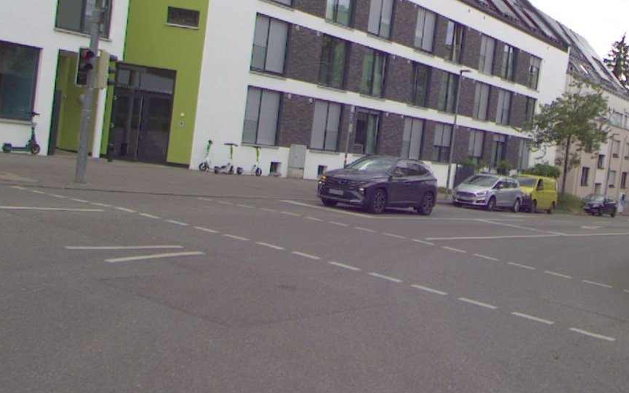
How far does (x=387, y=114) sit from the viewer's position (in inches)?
1484

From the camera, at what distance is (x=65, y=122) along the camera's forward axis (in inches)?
1110

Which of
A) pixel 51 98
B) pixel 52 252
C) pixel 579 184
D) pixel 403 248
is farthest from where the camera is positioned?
pixel 579 184

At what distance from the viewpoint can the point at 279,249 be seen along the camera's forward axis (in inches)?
412

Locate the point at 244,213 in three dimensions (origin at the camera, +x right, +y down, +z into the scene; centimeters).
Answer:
(-137, 31, 1492)

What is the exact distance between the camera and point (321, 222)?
14998 mm

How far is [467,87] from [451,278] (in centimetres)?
3521

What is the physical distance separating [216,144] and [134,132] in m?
5.13

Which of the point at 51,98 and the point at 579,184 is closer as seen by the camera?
the point at 51,98

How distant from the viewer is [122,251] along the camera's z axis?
883 centimetres

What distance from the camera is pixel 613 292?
10.8m

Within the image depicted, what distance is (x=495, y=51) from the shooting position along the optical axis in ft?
151

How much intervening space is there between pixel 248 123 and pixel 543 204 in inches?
649

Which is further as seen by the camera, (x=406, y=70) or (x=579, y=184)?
(x=579, y=184)

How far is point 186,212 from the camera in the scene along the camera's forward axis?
44.9 ft

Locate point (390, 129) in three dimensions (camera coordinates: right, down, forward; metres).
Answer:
(4.06, -3.40, 38.11)

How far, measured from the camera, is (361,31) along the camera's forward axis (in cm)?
3520

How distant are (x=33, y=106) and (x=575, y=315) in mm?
19816

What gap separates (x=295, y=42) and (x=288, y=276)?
24.5 meters

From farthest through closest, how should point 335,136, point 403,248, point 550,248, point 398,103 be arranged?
point 398,103
point 335,136
point 550,248
point 403,248

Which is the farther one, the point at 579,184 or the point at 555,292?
the point at 579,184

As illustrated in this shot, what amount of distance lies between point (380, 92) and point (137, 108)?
12.0m

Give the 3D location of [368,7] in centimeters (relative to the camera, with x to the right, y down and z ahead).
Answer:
(271, -896, 3535)
